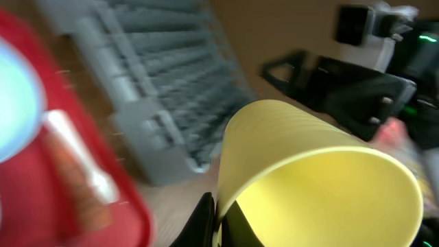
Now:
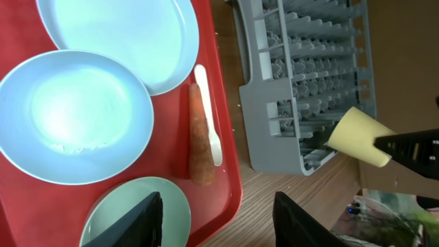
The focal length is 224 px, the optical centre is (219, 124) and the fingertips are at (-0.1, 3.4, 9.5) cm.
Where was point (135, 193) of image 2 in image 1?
out of view
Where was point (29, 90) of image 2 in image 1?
out of view
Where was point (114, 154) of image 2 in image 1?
out of view
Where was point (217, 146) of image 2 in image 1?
[105, 183]
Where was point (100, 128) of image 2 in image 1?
out of view
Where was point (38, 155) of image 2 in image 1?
out of view
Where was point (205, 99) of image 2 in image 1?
[75, 141]
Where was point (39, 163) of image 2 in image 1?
out of view
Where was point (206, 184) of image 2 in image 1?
[101, 228]
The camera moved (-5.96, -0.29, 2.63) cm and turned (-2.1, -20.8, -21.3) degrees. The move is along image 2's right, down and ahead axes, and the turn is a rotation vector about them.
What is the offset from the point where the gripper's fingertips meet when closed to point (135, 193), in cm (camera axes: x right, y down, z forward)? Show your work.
In image 1: out of view, so can't triangulate
Depth ~ 26.1 cm
Right of the camera ~ -9.9 cm
Down from the camera ~ 8.2 cm
Offset = (right, down, depth) - fingertips = (-9.9, 8.2, 26.1) - (-0.1, 3.4, 9.5) = (-9.8, 4.8, 16.6) cm
Between the fingers? no
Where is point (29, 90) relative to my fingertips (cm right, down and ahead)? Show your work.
In image 1: out of view, so can't triangulate
Depth ~ 19.0 cm
Right of the camera ~ -16.4 cm
Down from the camera ~ -2.9 cm
Offset = (right, down, depth) - fingertips = (-16.4, -2.9, 19.0) - (-0.1, 3.4, 9.5) = (-16.3, -6.3, 9.5) cm
Between the fingers? no
